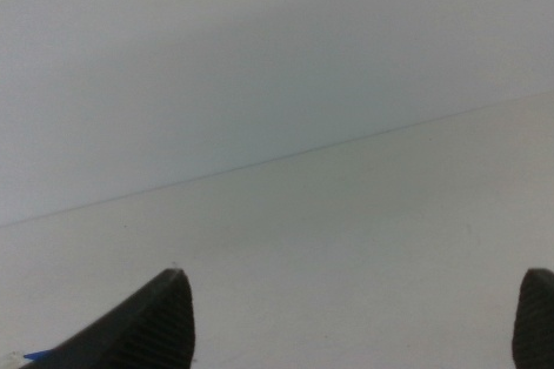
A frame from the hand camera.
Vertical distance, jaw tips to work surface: 0.178 metres
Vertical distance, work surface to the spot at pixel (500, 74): 0.036 metres
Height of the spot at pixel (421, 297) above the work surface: 0.000 metres
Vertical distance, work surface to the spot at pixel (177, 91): 0.114 metres
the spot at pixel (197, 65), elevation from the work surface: 0.138 metres
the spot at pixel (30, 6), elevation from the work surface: 0.245 metres
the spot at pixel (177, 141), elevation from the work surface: 0.055 metres
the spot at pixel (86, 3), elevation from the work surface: 0.231 metres
